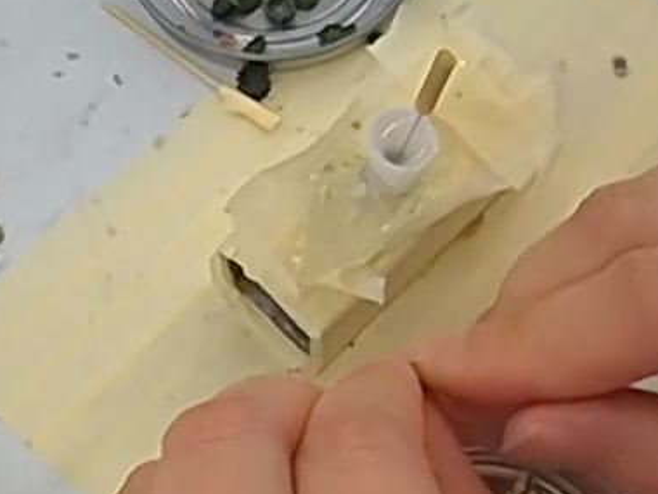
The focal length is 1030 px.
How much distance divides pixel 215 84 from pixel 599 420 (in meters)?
0.14

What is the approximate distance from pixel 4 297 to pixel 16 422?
0.03m

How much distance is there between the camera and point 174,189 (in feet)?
0.85

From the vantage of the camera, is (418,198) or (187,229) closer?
(418,198)

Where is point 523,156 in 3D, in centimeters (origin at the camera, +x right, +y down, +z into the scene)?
(4.2, -2.0, 22.5)

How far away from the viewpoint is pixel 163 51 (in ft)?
0.89

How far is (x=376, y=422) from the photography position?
142 millimetres

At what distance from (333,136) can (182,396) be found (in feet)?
0.23

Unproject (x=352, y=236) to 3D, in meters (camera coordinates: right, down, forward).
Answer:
(0.005, -0.002, 0.219)

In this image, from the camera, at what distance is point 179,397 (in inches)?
9.51

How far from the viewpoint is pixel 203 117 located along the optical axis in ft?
0.86

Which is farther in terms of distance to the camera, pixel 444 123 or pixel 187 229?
pixel 187 229

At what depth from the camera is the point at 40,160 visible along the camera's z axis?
10.20 inches

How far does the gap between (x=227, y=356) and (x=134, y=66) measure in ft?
0.27

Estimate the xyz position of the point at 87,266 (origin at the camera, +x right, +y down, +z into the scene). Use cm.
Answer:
(-5.9, 0.5, 25.0)

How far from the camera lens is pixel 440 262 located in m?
0.25

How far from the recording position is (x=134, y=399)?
0.788 ft

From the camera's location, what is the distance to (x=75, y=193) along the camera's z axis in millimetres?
257

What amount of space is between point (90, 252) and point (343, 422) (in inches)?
5.04
